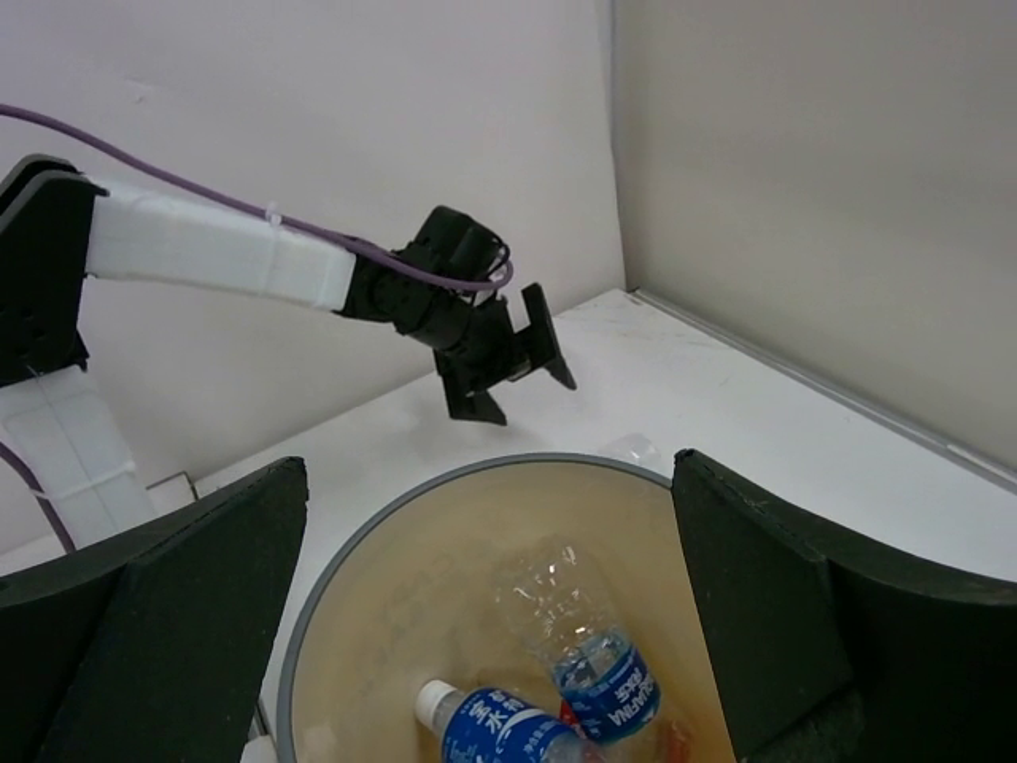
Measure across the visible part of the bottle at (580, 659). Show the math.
Actual size ≈ 5.3 cm
Edge pixels: (552, 676), (625, 633)
Size in pixels = √((625 - 552)² + (676 - 633)²) = 85 px
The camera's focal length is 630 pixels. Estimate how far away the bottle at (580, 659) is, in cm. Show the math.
Depth = focal length · actual size / size in pixels = 630 · 5.3 / 85 = 39.3 cm
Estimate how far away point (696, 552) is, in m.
0.130
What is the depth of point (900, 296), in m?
0.692
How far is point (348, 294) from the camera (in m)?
0.498
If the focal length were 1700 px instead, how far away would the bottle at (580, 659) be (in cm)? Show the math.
Depth = focal length · actual size / size in pixels = 1700 · 5.3 / 85 = 106.0 cm
